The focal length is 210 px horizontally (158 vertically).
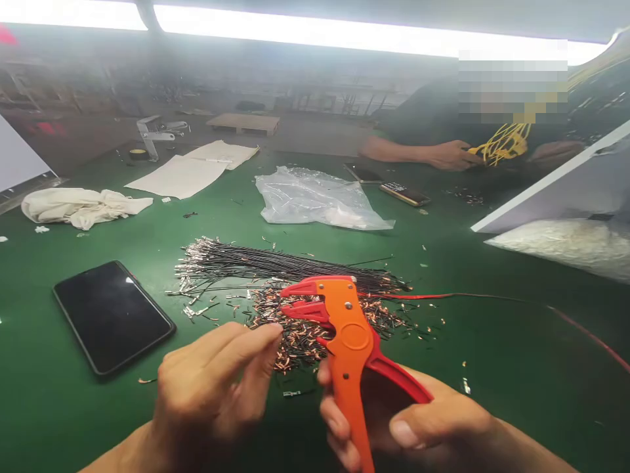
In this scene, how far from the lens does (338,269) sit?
1.115 feet

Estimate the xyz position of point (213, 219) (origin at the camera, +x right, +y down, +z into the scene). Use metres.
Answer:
(-0.202, -0.044, 0.380)

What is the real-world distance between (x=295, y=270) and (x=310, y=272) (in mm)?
23

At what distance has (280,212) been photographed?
40.2 cm

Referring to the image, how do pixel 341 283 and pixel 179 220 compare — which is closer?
pixel 341 283

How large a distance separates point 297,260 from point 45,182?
2.013ft

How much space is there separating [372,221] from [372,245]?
60 mm

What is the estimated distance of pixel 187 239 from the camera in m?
0.33

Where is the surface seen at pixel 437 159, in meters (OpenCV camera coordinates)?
(0.351, -0.304, 0.704)

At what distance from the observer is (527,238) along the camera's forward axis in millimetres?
474

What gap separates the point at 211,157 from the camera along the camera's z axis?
1.954 ft

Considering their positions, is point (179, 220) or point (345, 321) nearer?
point (345, 321)

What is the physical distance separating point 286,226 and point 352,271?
0.545ft

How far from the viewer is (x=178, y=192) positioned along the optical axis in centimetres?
42.0

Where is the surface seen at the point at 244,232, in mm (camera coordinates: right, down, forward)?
(-132, -11, 372)

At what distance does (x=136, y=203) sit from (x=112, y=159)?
0.37m

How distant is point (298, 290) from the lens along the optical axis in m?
0.18

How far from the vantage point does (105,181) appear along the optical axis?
40.6 cm

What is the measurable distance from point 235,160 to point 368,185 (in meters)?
0.41

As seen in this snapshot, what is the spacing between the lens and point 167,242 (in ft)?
1.01
